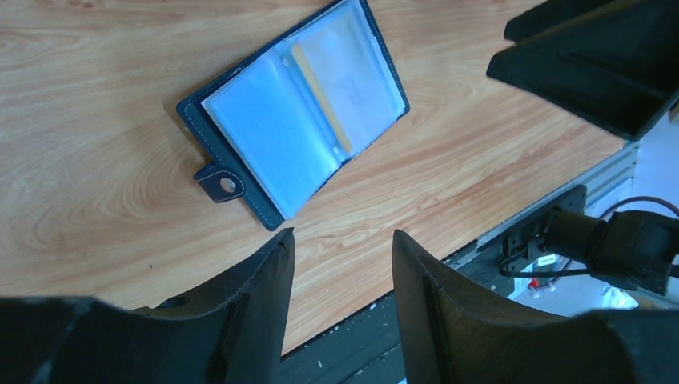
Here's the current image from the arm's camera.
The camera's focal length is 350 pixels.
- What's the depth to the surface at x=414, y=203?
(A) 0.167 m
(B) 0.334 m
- (B) 0.334 m
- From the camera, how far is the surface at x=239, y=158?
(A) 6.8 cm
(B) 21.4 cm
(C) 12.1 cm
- (B) 21.4 cm
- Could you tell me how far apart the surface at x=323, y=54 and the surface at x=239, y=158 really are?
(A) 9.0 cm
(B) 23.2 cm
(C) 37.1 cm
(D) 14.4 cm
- (A) 9.0 cm
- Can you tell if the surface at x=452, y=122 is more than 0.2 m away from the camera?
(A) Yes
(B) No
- (A) Yes
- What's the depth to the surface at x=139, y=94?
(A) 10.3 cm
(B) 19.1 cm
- (B) 19.1 cm
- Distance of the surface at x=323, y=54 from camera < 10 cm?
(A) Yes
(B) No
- (B) No
